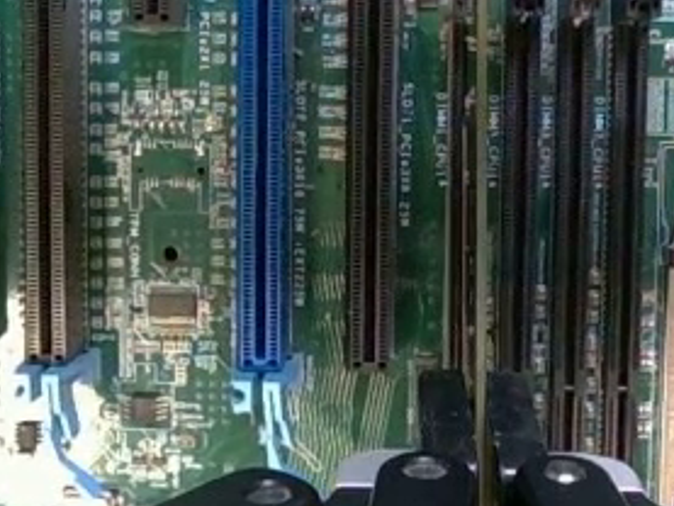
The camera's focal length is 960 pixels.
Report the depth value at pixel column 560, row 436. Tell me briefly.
In camera coordinates, pixel column 560, row 436 has a depth of 19.1 centimeters.
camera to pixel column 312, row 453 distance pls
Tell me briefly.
The camera sees pixel column 312, row 453 at a depth of 20.0 centimeters.
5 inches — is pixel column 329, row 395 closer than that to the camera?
No.
